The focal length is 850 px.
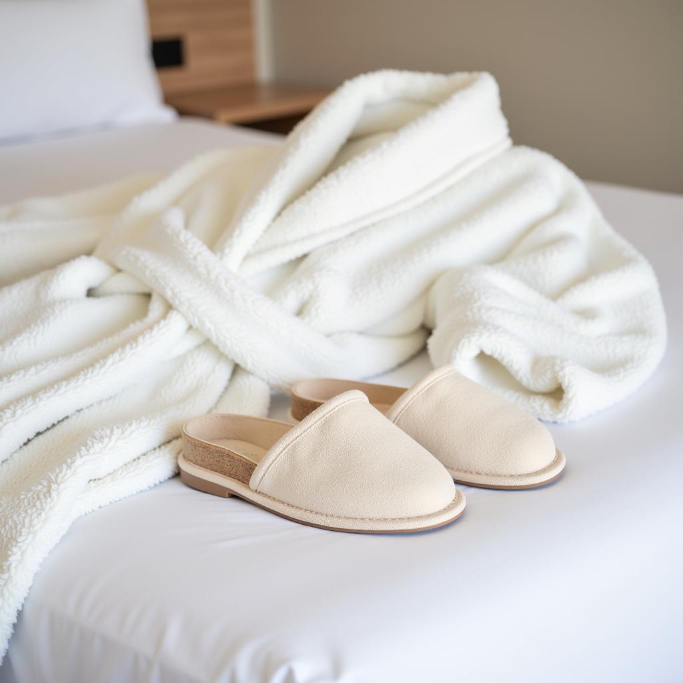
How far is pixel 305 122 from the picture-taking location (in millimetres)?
1219

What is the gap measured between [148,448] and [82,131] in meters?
1.76

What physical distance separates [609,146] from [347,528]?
2.22 metres

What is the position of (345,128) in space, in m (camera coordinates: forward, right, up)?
(1.24, 0.01, 0.31)

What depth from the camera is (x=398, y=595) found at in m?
0.64

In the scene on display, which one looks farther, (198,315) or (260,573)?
(198,315)

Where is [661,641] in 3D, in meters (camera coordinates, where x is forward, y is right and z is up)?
(0.76, 0.29, -0.27)

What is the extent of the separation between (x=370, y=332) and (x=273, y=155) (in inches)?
12.8

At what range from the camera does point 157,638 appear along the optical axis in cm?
65

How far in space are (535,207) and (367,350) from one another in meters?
0.35

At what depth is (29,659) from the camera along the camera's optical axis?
741 mm

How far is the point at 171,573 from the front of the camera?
0.70 m

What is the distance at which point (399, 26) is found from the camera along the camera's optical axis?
308 cm

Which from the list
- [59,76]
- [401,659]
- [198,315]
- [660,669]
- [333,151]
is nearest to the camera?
[401,659]

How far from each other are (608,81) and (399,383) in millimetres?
1902

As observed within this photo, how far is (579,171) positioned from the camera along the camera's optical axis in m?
2.76

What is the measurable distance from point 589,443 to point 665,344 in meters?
0.25

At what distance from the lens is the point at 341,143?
48.9 inches

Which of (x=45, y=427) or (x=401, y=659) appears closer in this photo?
(x=401, y=659)

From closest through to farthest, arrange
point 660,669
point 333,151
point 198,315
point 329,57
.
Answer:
1. point 660,669
2. point 198,315
3. point 333,151
4. point 329,57

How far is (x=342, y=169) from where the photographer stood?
1134mm

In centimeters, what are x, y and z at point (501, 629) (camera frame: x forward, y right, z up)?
(64, 12, -22)

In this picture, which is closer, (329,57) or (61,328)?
(61,328)
